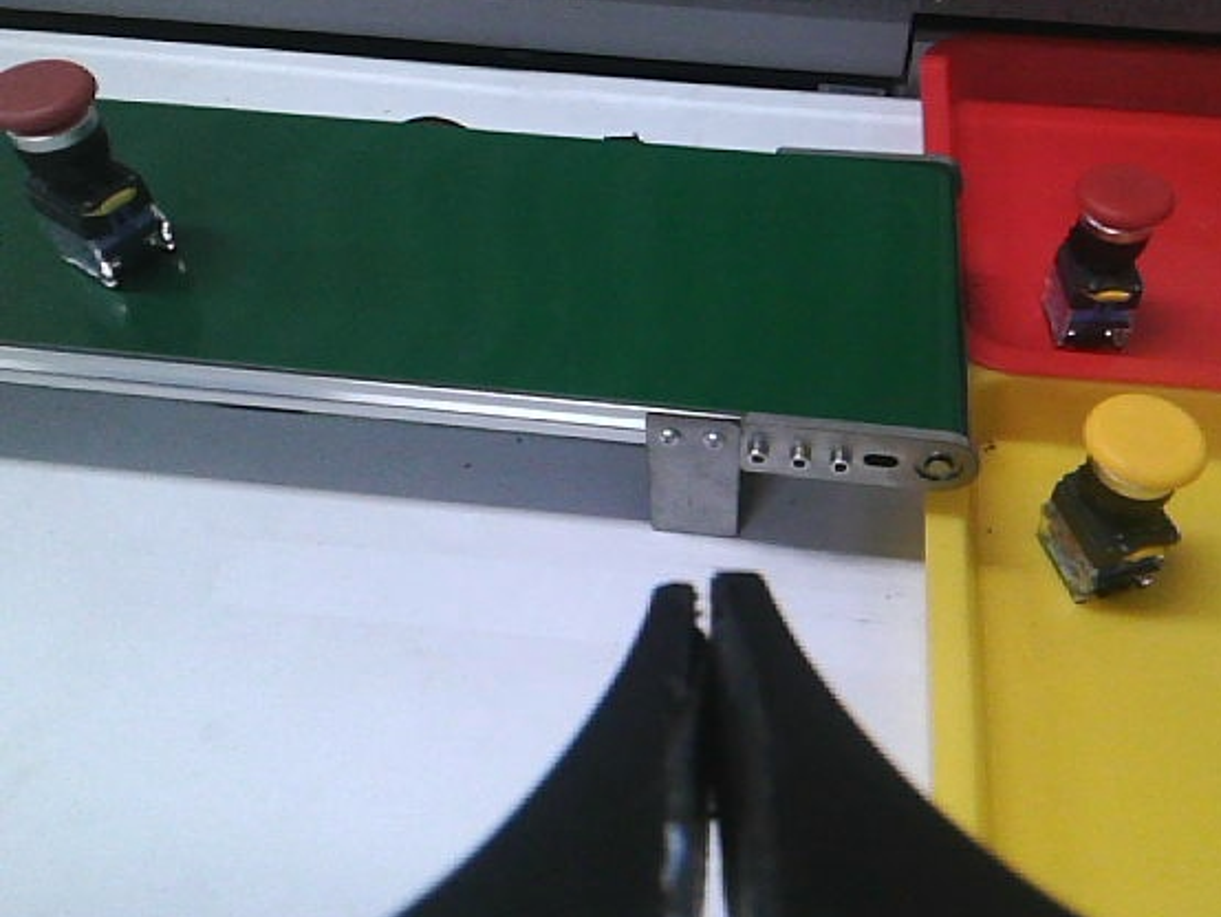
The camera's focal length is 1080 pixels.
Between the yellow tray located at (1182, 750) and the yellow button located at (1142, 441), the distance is 4.1 inches.
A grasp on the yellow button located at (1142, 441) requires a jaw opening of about 1.4 inches.
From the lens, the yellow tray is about 14.1 inches away.
